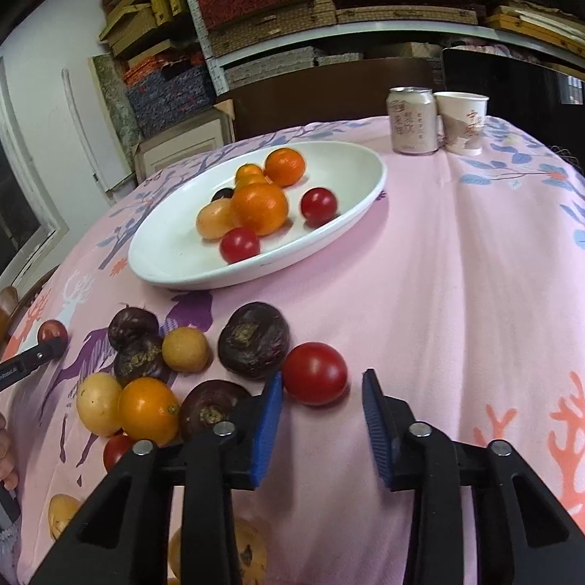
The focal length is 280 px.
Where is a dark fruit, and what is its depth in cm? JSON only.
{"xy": [253, 346], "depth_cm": 13.3}
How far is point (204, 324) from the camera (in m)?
0.175
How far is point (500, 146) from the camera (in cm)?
28.5
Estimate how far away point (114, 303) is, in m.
0.222
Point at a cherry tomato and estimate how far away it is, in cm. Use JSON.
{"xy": [312, 370], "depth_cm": 11.5}
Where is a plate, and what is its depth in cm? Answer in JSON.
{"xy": [168, 252], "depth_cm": 23.2}
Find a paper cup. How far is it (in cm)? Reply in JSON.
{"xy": [462, 112], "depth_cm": 24.4}
